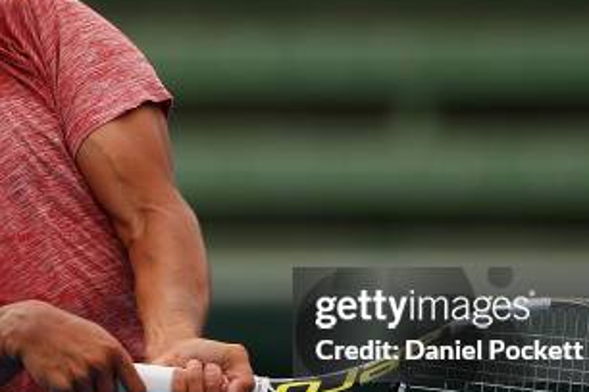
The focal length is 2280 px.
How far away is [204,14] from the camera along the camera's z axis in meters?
29.2

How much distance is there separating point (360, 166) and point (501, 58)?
2223 millimetres

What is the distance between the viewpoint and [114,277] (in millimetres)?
4430

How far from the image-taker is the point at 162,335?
4278 millimetres

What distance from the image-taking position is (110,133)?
439cm

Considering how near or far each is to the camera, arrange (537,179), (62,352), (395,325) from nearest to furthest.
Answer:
(62,352), (395,325), (537,179)

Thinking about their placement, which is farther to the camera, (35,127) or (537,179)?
(537,179)

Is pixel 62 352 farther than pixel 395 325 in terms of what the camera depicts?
No

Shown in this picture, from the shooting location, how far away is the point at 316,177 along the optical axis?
2803 centimetres

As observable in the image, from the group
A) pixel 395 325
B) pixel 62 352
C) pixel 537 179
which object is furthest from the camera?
pixel 537 179

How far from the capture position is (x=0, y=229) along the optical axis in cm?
439

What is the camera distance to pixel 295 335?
16.8ft

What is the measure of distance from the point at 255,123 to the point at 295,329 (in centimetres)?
2390

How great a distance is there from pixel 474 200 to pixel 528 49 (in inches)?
79.4

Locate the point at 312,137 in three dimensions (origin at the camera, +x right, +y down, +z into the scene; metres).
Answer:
(0.23, -0.74, 28.73)

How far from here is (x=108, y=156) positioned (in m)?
4.38

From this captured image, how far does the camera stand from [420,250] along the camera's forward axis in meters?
27.9

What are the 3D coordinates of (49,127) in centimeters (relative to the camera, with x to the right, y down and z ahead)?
(-48, -13, 445)

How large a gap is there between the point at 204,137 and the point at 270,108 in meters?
0.91

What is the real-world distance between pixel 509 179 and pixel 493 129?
4.16ft

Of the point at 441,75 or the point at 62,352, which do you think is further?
the point at 441,75

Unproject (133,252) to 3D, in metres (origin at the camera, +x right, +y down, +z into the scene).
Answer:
(-0.31, 0.11, 4.38)

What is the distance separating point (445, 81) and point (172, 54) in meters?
3.42
